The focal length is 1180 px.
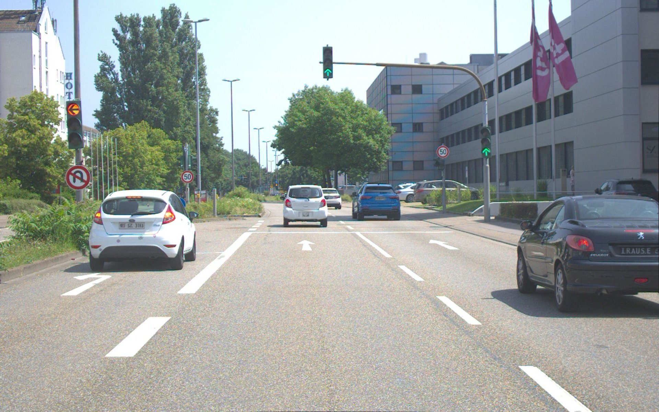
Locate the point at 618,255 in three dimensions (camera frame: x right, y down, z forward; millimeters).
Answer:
(3114, 574, 12579)

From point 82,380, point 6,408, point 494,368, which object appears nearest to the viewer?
point 6,408

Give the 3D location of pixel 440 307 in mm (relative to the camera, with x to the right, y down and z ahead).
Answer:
(1395, 1287, 14458)

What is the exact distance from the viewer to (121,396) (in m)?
8.52

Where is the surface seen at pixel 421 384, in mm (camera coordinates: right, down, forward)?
(718, 1386, 8965)

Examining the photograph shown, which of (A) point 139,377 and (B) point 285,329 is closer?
(A) point 139,377

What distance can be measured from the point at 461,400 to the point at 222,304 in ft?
22.4

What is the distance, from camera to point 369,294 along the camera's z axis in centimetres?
1625

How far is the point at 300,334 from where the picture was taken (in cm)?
1188

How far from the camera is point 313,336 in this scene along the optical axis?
38.4 ft

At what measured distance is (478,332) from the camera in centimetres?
1198

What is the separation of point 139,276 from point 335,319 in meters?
6.90

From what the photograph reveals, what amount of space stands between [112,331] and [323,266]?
9560 mm

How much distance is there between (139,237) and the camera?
20825 millimetres

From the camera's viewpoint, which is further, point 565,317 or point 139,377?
point 565,317

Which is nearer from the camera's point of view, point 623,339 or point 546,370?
point 546,370

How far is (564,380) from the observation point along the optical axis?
924cm

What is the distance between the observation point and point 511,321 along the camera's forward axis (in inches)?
515

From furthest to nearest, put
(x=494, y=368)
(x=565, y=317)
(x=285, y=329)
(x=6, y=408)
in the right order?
(x=565, y=317) > (x=285, y=329) > (x=494, y=368) > (x=6, y=408)

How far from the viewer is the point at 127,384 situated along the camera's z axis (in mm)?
8977

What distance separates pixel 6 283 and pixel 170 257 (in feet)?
13.1

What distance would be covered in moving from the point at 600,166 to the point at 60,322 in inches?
1897

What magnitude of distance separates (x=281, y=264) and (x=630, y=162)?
33899 millimetres
